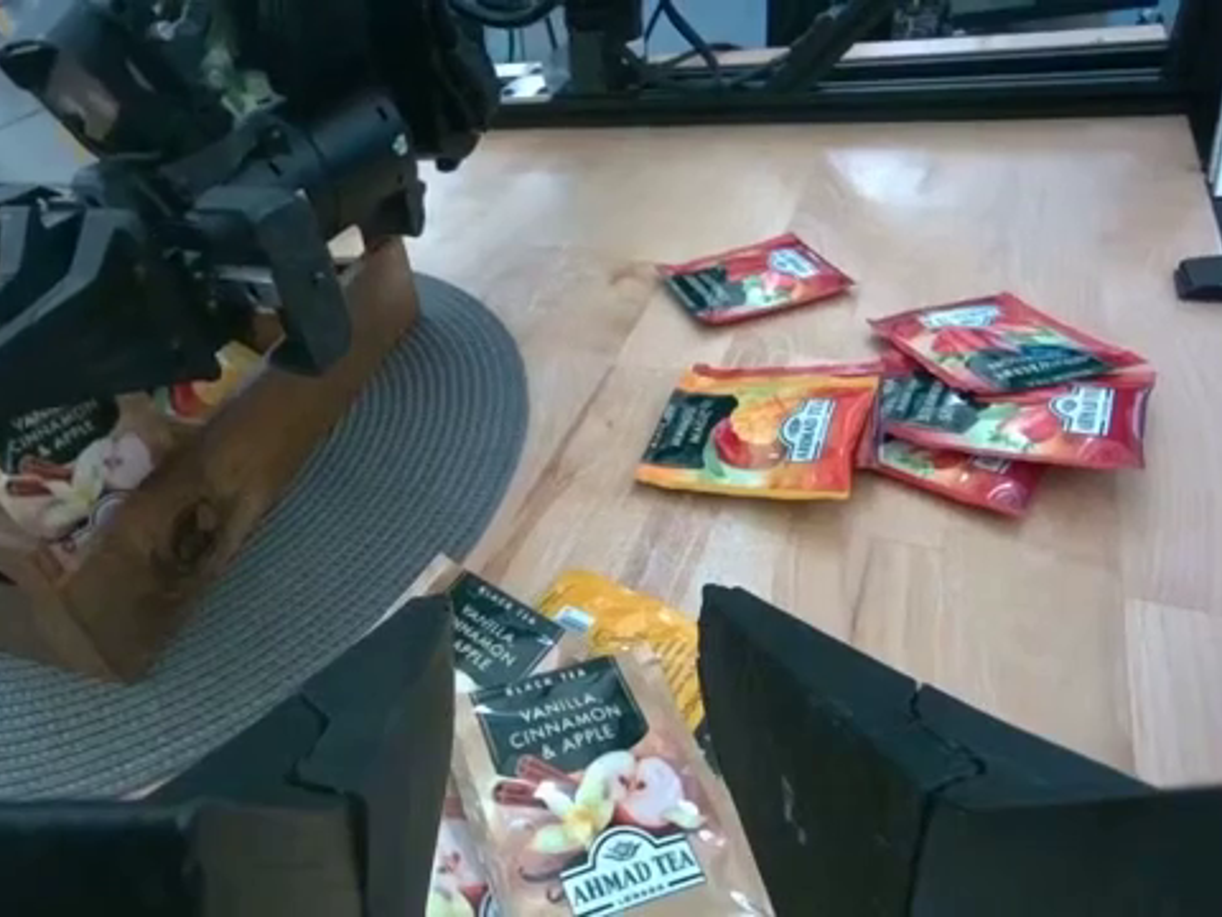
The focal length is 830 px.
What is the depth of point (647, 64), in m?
0.62
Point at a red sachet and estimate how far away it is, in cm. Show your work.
Pixel: (767, 278)
Endpoints: (678, 299), (827, 262)
Size in pixels = sqrt((827 - 678)**2 + (299 - 262)**2) = 154 px
Real size ~ 7.4 cm
Depth = focal length * real size / size in pixels = 830 * 7.4 / 154 = 39.9 cm
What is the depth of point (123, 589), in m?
0.27
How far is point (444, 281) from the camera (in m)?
0.47
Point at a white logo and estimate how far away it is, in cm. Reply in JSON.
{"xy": [805, 429], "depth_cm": 29.3}
